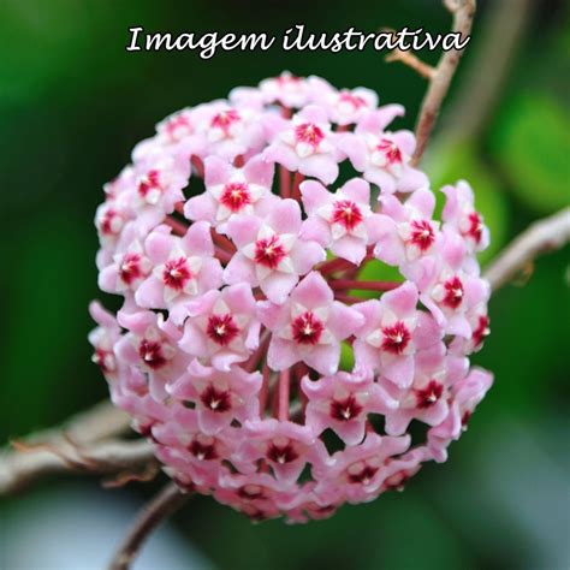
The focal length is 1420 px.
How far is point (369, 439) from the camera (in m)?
0.250
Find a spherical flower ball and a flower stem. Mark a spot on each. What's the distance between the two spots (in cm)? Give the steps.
Spherical flower ball: at (289, 301), depth ~ 24.2 cm
Flower stem: at (362, 285), depth ~ 25.7 cm
Gap in the image plane ~ 1.4 cm
Depth gap = 25.7 - 24.2 = 1.5 cm
Total distance = sqrt(gap in the image plane**2 + depth gap**2) = sqrt(1.4**2 + 1.5**2) = 2.1 cm
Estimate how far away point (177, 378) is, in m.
0.250
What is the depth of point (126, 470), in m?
0.282
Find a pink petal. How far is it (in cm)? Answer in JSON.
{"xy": [313, 291], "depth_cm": 24.1}
